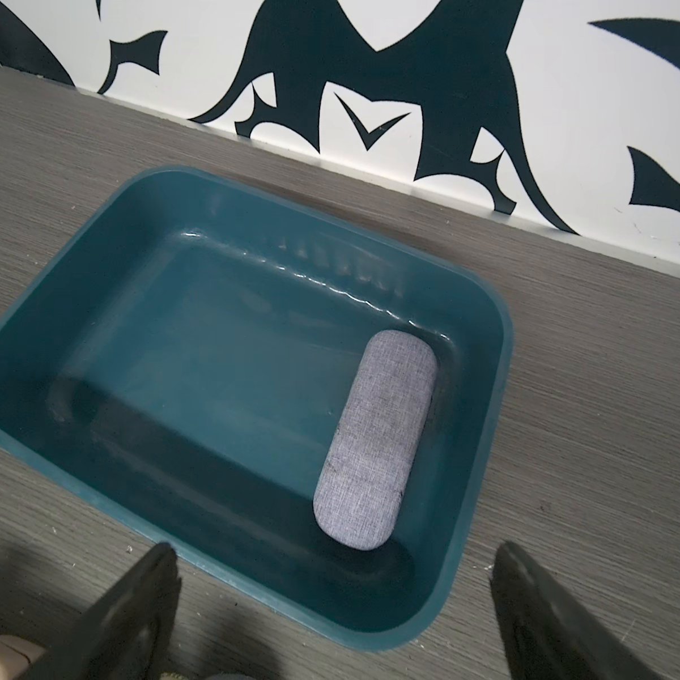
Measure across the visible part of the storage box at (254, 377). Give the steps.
Physical size ≈ 34.5 cm
Opposite edges: (46, 266), (477, 497)
Apparent size = √((477 − 46)² + (497 − 266)²) = 489 px
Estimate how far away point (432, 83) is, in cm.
36.4
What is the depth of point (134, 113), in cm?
50.4
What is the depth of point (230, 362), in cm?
33.6
